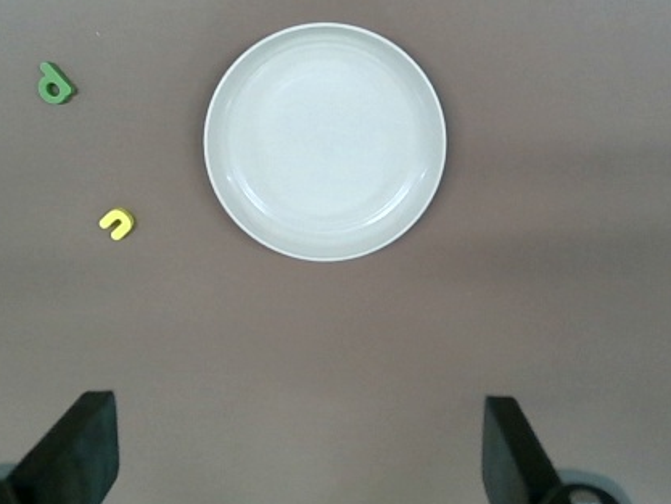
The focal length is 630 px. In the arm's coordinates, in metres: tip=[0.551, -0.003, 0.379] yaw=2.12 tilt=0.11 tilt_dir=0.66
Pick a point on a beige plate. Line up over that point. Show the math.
Beige plate: at (327, 140)
Where the gripper would land: (323, 154)
Offset right in the picture: about 0.003 m
Offset up in the picture: about 0.011 m
Picture right, in the arm's axes = (cos(yaw), sin(yaw)) = (cos(2.12), sin(2.12)) = (-0.522, 0.853)
Picture up, in the arm's axes = (-sin(yaw), cos(yaw)) = (-0.853, -0.522)
Move = offset right * picture right + offset up * picture up = 0.003 * (-0.522, 0.853) + 0.011 * (-0.853, -0.522) = (-0.011, -0.003) m
New position = tip + move = (0.551, -0.003) + (-0.011, -0.003) = (0.540, -0.006) m
Length of the move = sqrt((-0.011)^2 + (-0.003)^2) = 0.011 m
Lined up to begin with (within 0.02 m)? 0.011 < 0.02, so yes
